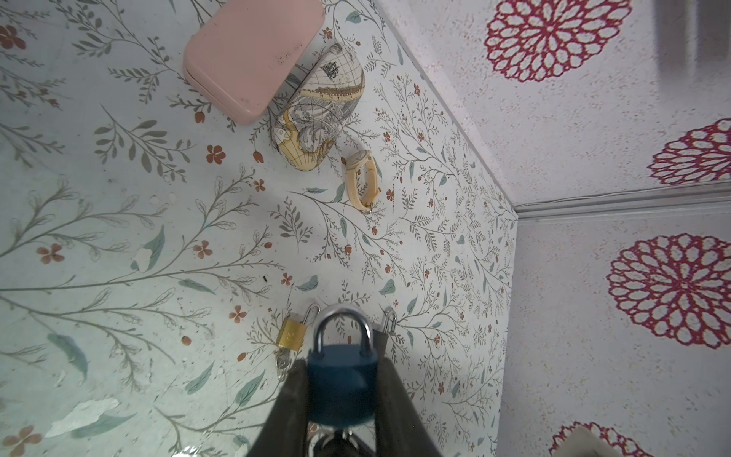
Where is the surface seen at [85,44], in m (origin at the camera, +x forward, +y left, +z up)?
(0.181, 0.183, 0.121)

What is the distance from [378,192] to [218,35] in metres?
0.22

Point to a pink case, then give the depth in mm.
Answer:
(254,59), 225 mm

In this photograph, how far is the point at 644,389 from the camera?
477 mm

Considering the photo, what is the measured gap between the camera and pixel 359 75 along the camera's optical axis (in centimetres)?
30.7

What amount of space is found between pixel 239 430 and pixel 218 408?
0.03 metres

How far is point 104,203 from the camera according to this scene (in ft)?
0.60

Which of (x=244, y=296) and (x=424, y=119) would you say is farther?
(x=424, y=119)

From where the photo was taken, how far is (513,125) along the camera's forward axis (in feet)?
1.78

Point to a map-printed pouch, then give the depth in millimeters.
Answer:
(320,115), 260 millimeters

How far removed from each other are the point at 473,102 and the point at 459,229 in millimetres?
252

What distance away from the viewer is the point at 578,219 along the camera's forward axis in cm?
65.8

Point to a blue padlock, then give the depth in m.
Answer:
[341, 379], 0.084 m

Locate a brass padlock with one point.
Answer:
(292, 334)

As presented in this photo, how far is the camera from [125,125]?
0.19 meters

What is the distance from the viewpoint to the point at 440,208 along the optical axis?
1.516 feet

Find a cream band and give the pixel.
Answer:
[362, 179]

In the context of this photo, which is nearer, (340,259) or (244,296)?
(244,296)

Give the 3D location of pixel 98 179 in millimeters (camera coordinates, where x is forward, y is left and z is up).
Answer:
(180, 173, 31)

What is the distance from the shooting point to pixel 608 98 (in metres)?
0.44

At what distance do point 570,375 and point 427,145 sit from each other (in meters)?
0.57

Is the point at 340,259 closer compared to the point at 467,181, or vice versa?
the point at 340,259
